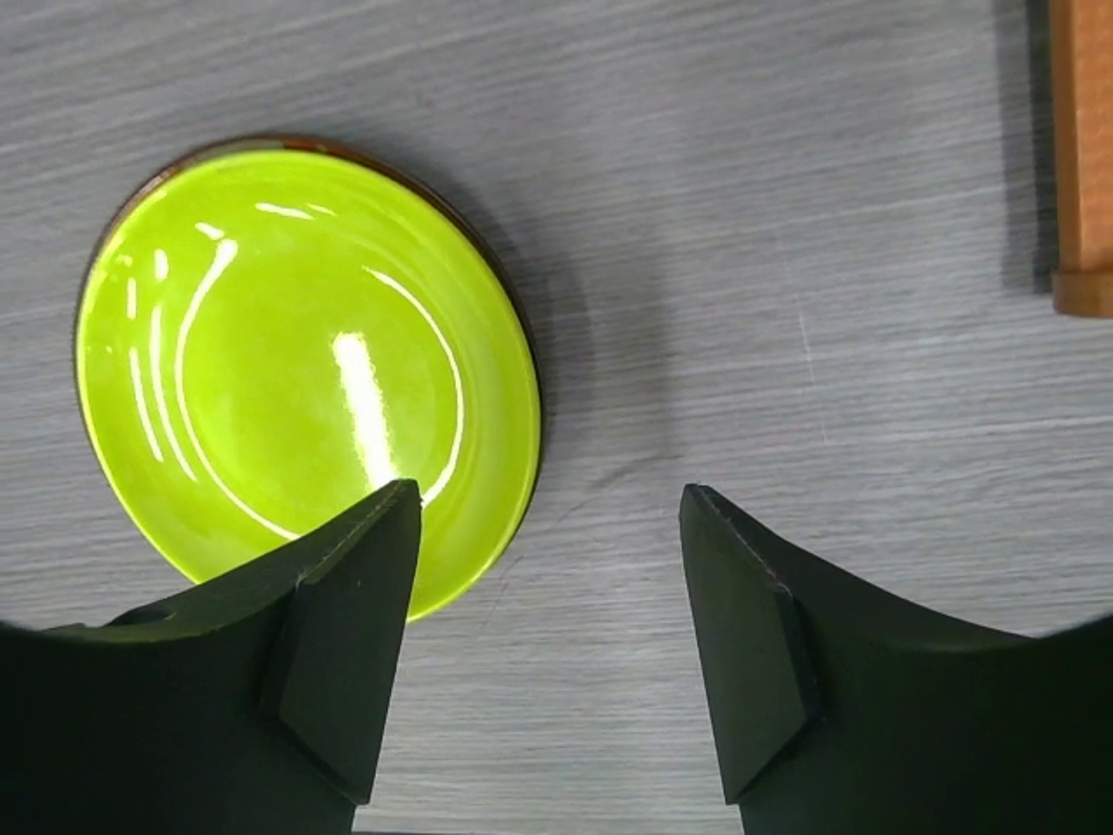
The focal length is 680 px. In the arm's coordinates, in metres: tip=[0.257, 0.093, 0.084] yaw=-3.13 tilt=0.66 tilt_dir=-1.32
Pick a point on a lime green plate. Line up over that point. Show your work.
Lime green plate: at (303, 338)
Going straight down, the gripper lands at: (591, 422)
Offset right in the picture: about -0.092 m
Offset up in the picture: about 0.026 m
Picture right, in the arm's axes = (cos(yaw), sin(yaw)) = (cos(-3.13), sin(-3.13)) = (-1.000, -0.012)
Picture up, in the arm's axes = (-sin(yaw), cos(yaw)) = (0.012, -1.000)
Move = offset right * picture right + offset up * picture up = -0.092 * (-1.000, -0.012) + 0.026 * (0.012, -1.000) = (0.092, -0.025) m
Goal = tip + move = (0.257, 0.093) + (0.092, -0.025) = (0.349, 0.068) m
Length of the move = sqrt(0.092^2 + (-0.025)^2) = 0.095 m
Lined up before moving (within 0.02 m)? 0.095 >= 0.02, so no
